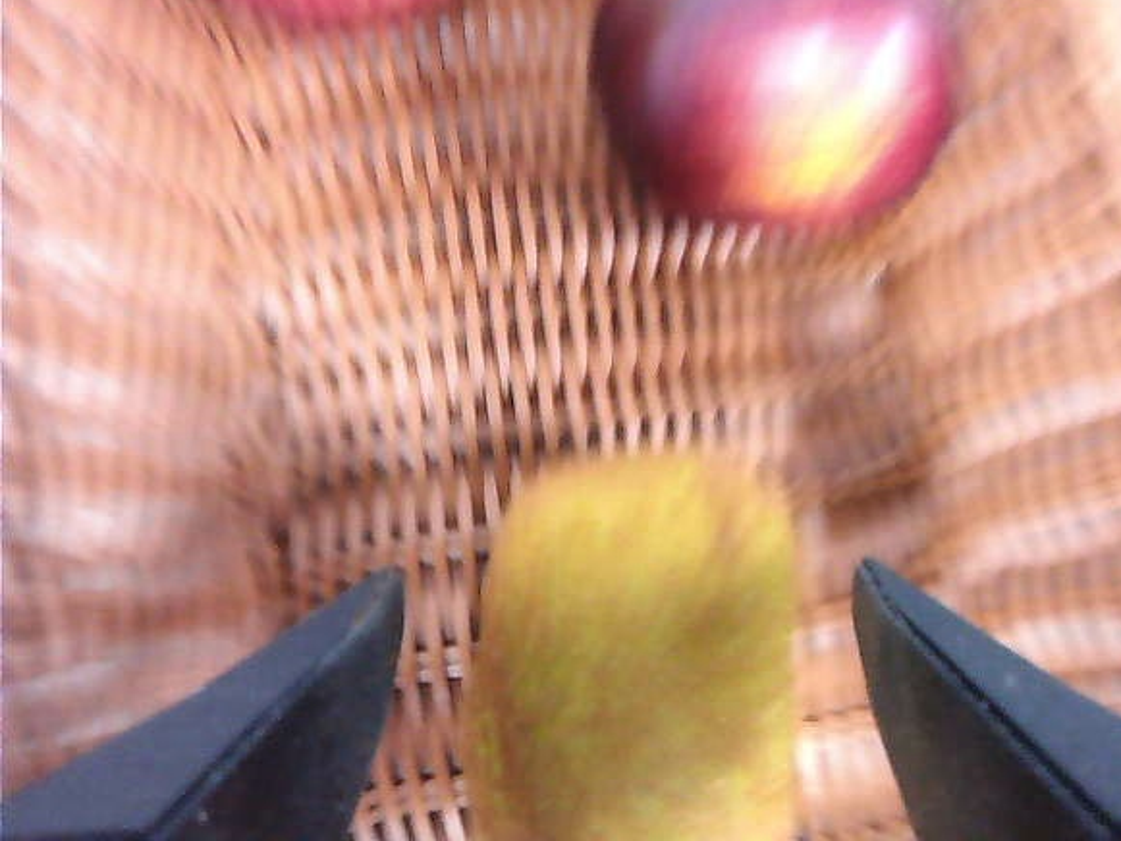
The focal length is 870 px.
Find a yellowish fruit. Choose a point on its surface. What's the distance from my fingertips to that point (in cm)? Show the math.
Where the fingertips would meet: at (639, 589), depth: about 12.3 cm
Yellowish fruit: at (637, 649), depth: about 12.5 cm
Forward = object depth - fingertip depth = 12.5 - 12.3 = 0.2 cm
Right of the fingertips: about 0.0 cm
Down from the fingertips: about 0.9 cm
Distance = sqrt(forward^2 + right^2 + down^2) = sqrt(0.2^2 + 0.0^2 + 0.9^2) = 0.9 cm
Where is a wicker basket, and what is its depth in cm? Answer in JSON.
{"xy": [388, 342], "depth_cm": 18.2}
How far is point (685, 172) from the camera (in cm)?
15.7
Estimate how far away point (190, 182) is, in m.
0.169
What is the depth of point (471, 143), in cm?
19.2
